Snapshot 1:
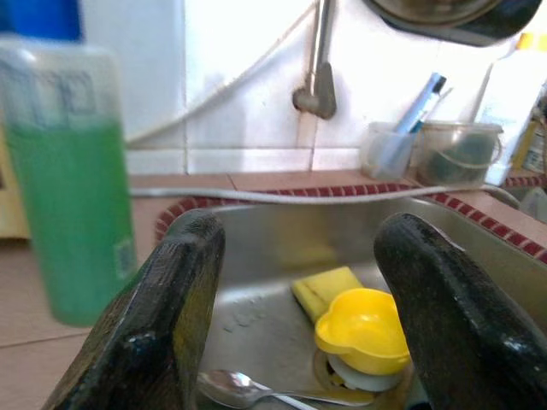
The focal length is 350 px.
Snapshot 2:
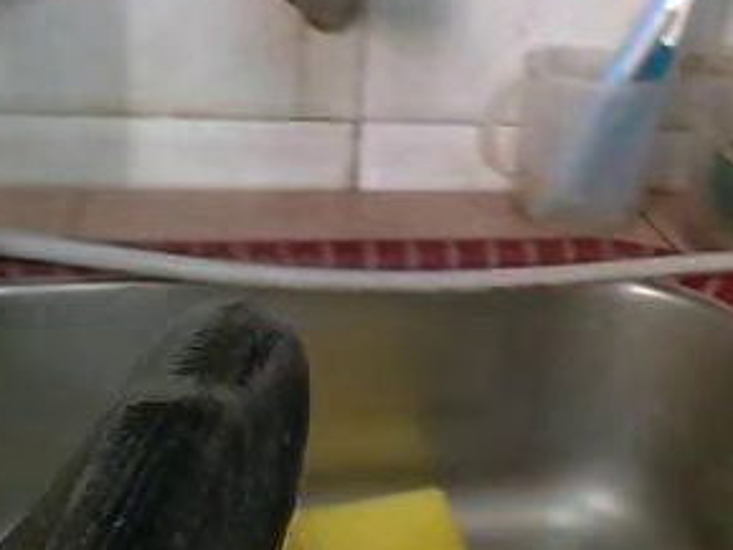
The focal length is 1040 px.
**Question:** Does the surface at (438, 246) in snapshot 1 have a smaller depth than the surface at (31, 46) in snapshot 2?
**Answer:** yep

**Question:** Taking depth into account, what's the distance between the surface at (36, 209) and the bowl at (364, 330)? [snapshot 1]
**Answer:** around 34.9 cm

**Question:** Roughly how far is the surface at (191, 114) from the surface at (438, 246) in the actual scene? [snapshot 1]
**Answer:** around 39.9 cm

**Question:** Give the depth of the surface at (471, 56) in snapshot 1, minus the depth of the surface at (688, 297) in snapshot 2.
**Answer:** 9.1 cm

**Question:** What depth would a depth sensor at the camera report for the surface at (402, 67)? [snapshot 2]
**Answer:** around 50.6 cm

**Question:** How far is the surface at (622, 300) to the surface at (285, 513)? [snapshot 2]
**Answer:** around 39.2 cm

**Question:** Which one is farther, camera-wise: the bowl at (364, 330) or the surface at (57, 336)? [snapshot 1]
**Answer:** the bowl at (364, 330)

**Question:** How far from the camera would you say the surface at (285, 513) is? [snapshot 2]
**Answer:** around 9.6 cm

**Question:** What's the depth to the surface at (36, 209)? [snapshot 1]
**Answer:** around 18.4 cm

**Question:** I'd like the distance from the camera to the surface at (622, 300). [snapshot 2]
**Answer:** around 46.7 cm

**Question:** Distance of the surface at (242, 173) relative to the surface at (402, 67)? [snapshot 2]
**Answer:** around 9.5 cm

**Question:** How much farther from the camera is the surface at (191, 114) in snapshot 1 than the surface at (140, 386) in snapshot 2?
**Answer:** 34.7 cm

